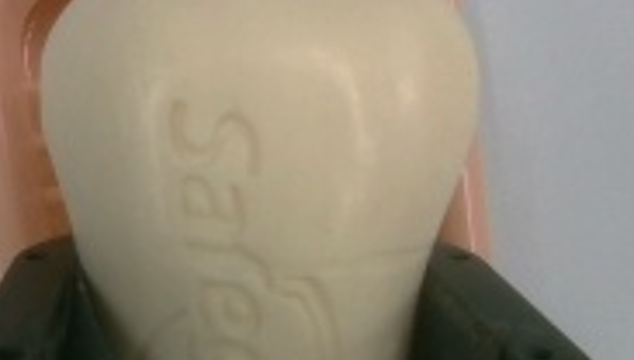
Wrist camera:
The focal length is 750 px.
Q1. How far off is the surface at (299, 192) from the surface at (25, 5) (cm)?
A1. Looks like 8.6 cm.

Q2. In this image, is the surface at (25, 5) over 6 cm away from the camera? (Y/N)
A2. Y

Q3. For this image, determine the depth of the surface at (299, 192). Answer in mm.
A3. The surface at (299, 192) sits about 80 mm away.

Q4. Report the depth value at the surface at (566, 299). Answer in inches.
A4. 7.3 in from the camera.

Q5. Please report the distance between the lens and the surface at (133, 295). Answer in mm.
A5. The surface at (133, 295) sits about 81 mm away.

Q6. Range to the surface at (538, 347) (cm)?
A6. Its depth is about 7.8 cm.

